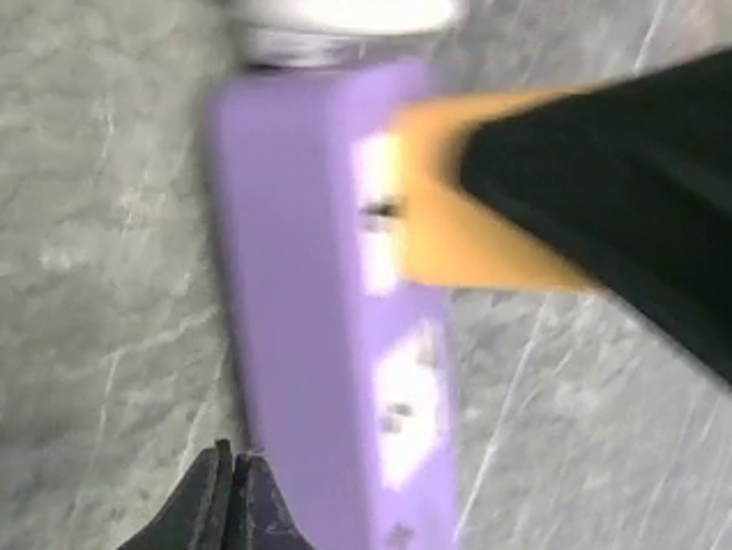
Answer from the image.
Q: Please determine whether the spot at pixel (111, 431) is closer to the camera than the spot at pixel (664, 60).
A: yes
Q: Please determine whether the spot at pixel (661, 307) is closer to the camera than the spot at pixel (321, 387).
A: yes
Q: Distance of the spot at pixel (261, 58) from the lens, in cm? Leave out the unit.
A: 21.1
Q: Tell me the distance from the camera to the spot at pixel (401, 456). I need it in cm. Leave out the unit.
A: 22.3
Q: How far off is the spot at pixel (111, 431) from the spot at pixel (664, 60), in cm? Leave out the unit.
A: 31.8
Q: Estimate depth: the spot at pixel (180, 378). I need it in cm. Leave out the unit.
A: 20.9
